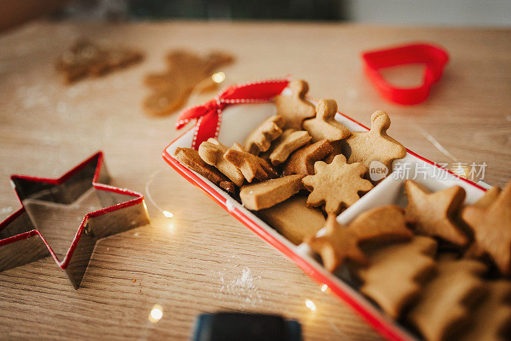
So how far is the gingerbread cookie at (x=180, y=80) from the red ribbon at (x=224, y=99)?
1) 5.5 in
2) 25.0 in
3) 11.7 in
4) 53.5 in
1
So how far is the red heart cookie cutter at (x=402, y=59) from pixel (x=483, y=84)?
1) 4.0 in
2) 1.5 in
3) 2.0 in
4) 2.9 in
4
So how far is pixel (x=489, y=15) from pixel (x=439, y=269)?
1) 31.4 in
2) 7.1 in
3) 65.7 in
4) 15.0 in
4
